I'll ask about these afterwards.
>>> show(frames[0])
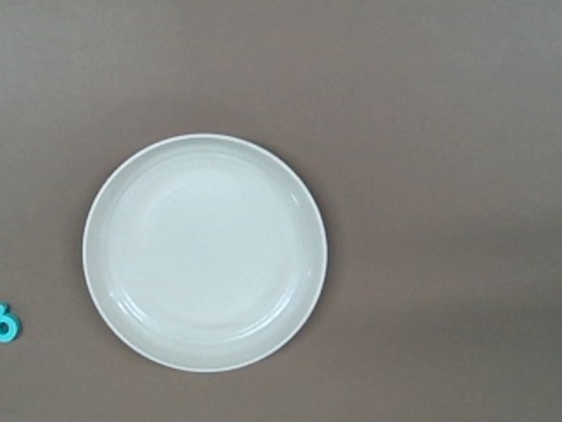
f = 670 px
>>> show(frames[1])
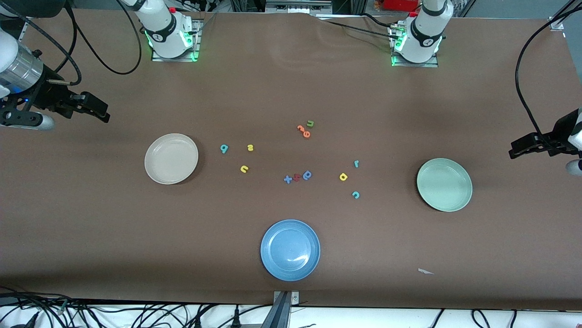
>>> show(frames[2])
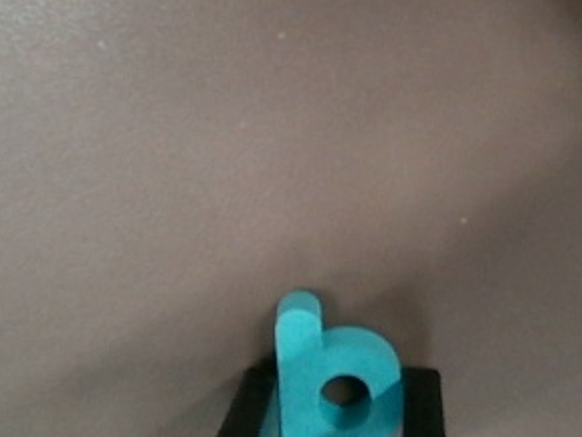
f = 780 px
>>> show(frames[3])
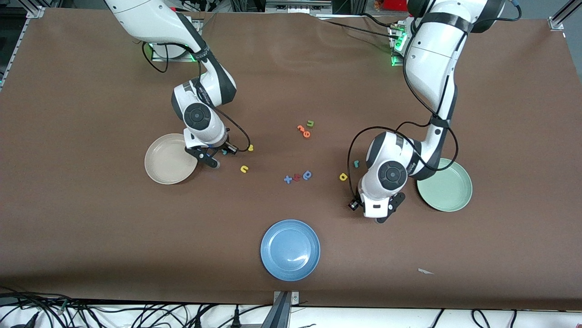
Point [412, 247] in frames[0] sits 57.1 cm from the camera.
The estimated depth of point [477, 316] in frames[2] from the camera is 15.8 cm.
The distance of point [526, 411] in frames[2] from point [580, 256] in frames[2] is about 3.6 cm.
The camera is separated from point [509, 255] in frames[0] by 57.6 cm.
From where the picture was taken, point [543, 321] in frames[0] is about 58.6 cm away.
